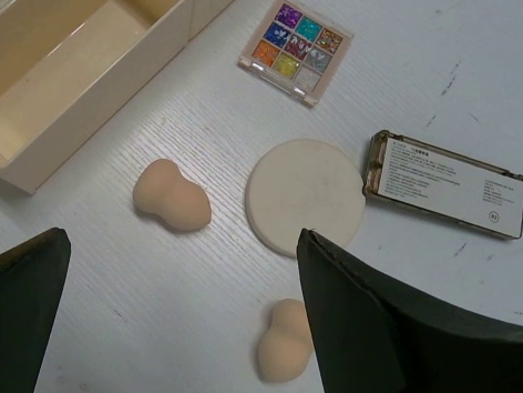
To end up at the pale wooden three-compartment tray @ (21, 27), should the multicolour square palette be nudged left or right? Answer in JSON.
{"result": "left"}

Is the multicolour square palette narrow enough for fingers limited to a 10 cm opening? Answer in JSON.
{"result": true}

